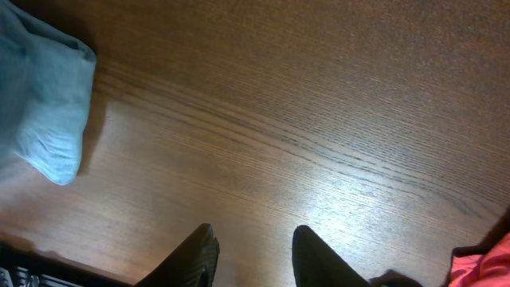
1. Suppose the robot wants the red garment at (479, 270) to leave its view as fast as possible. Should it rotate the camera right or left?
left
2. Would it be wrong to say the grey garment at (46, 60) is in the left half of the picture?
no
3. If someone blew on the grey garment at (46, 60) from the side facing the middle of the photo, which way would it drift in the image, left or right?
left
